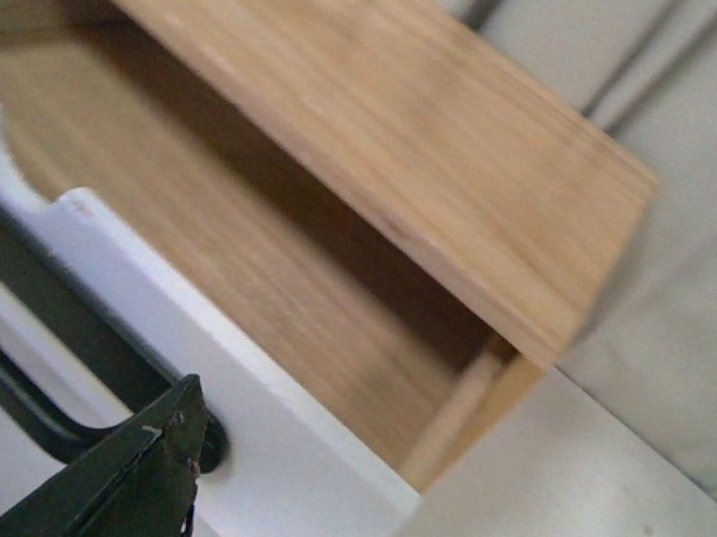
From the camera's point of view, is the spot at column 668, row 57 or the spot at column 525, row 210 farther away? Answer in a sentence. In terms of distance to the camera, between the spot at column 525, row 210 and the spot at column 668, row 57 the larger belongs to the spot at column 668, row 57.
From the camera's point of view, is the spot at column 377, row 22 or the spot at column 667, row 254 farther away? Answer in a sentence. In terms of distance to the camera, between the spot at column 667, row 254 and the spot at column 377, row 22 the larger belongs to the spot at column 667, row 254.
From the camera's point of view, is the spot at column 364, row 8 or the spot at column 527, row 362 farther away? Answer in a sentence. In terms of distance to the camera, between the spot at column 527, row 362 and the spot at column 364, row 8 the larger belongs to the spot at column 364, row 8.
How far is the spot at column 210, row 70 from where the picture was taken, in metres? Answer in a sentence. The spot at column 210, row 70 has a depth from the camera of 0.274 m.
Judging from the image, how far is the spot at column 525, row 210 from the spot at column 527, row 362, in metres? Answer in a sentence. The distance from the spot at column 525, row 210 to the spot at column 527, row 362 is 0.094 m.
Let me check the distance from the spot at column 364, row 8 to the spot at column 210, row 70. (Unit: metres) Answer in a sentence. The estimated distance from the spot at column 210, row 70 to the spot at column 364, row 8 is 0.180 m.
If you stretched a string from the spot at column 668, row 57 straight to the spot at column 667, row 254, how long would it be, in metres? Answer in a sentence. The distance separating the spot at column 668, row 57 and the spot at column 667, row 254 is roughly 0.152 m.
